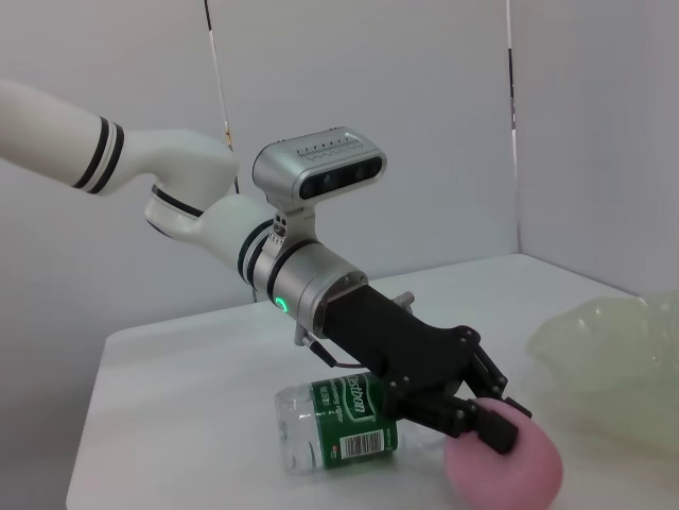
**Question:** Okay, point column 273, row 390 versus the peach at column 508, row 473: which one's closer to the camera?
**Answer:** The peach at column 508, row 473.

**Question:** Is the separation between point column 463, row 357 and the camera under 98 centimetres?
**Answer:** Yes.

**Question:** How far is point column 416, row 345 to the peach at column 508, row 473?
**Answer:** About 8.8 centimetres.

